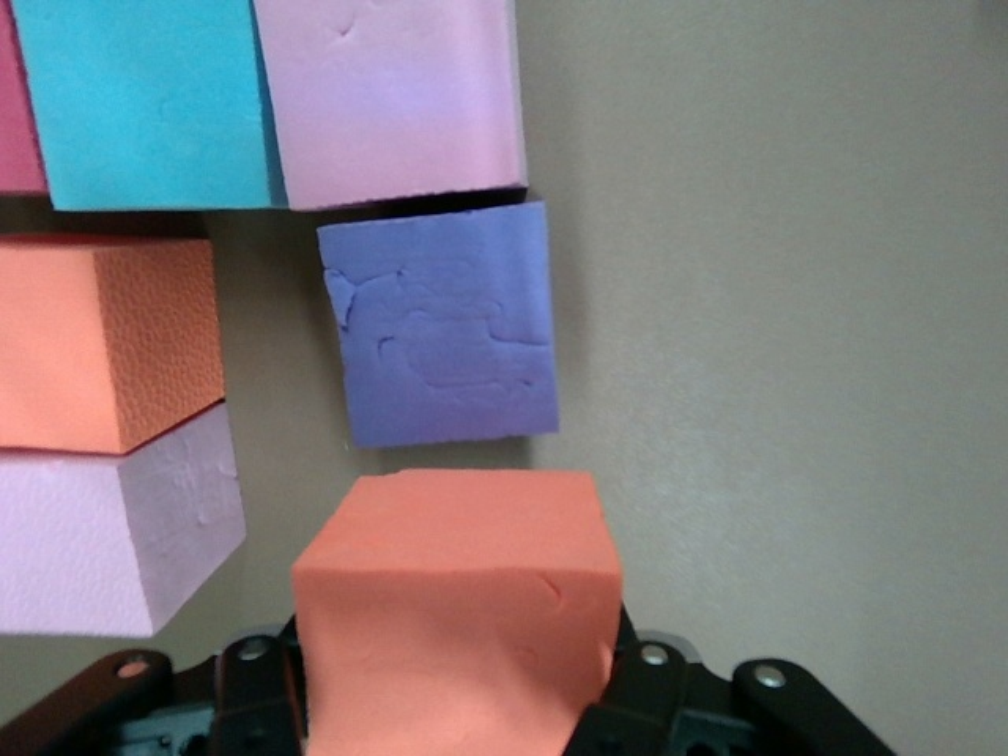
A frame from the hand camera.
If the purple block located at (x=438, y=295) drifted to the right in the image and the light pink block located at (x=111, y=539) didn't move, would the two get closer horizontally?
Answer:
No.
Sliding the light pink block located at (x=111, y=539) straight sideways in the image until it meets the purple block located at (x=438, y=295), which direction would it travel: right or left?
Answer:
Right.
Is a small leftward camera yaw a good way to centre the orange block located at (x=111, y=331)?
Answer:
Yes.
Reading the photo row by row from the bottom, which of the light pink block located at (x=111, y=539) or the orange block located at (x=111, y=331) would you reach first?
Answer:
The light pink block.
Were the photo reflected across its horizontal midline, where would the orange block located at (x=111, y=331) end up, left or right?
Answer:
Left.
